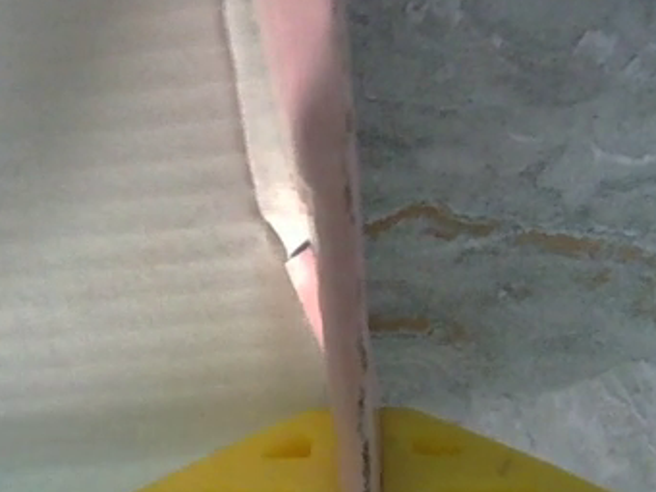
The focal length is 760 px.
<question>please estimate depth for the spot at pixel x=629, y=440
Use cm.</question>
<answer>Its depth is about 11.7 centimetres.</answer>
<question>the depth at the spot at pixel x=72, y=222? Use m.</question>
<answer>It's about 0.105 metres away.</answer>
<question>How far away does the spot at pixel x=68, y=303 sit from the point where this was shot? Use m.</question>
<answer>0.109 metres from the camera.</answer>
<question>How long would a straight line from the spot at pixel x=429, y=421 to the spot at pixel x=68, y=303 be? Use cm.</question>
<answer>roughly 5.4 centimetres</answer>
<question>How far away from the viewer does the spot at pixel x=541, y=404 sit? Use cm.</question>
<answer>It's about 11.5 centimetres away.</answer>
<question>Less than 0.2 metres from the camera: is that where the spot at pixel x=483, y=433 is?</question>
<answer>Yes.</answer>
